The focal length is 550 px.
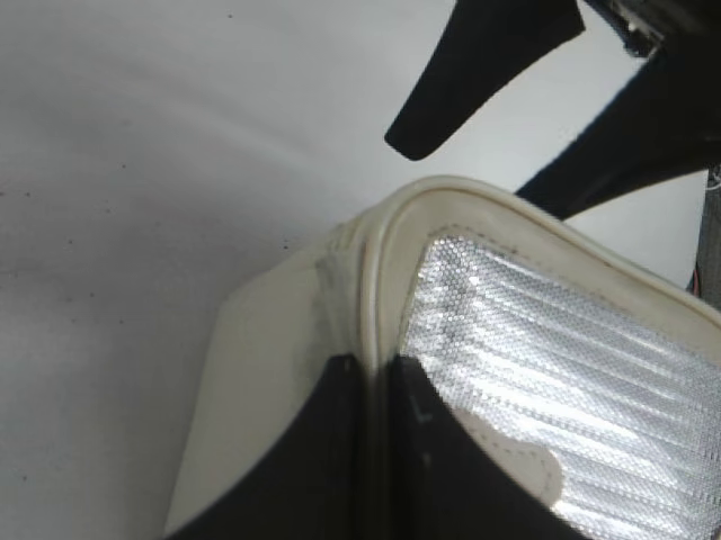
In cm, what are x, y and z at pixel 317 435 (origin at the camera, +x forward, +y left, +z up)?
(8.6, 0.7, -2.9)

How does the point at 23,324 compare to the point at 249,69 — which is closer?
the point at 23,324

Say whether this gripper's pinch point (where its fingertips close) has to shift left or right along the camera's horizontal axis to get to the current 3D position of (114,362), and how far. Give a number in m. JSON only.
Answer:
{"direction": "left", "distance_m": 0.108}

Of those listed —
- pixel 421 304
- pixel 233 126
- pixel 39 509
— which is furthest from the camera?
pixel 233 126

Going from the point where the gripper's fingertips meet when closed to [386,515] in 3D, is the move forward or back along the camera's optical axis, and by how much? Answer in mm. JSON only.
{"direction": "back", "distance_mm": 23}

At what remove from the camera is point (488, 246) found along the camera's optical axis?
0.437 feet

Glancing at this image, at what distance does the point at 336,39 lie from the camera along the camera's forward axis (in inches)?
11.89

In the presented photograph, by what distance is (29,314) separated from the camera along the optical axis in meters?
0.232

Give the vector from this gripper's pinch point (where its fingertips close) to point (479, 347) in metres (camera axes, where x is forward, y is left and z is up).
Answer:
(0.016, -0.027, 0.008)

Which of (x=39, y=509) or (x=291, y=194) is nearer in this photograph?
(x=39, y=509)

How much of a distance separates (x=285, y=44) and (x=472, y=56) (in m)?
0.156

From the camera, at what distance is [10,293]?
0.756ft

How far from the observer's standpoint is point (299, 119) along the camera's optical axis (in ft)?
0.941

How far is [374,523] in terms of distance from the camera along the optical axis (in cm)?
9.7

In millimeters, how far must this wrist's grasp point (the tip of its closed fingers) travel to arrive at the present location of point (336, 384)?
20

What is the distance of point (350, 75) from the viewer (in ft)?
0.990

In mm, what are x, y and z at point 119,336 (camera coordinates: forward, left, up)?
(242, 104, -37)

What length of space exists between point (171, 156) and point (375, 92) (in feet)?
0.377

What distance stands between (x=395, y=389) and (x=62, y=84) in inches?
8.90

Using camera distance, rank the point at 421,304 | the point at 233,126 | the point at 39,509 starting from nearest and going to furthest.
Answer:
1. the point at 421,304
2. the point at 39,509
3. the point at 233,126

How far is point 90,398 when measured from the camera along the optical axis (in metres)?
0.235

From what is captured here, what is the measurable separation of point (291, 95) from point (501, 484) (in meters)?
0.247

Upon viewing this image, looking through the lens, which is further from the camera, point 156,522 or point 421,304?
point 156,522

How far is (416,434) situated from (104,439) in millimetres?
195

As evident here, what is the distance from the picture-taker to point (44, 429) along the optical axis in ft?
0.747

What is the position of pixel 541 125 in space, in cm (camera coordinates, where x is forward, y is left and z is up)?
(34.3, -11.1, 7.8)

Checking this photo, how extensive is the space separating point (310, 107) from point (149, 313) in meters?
0.131
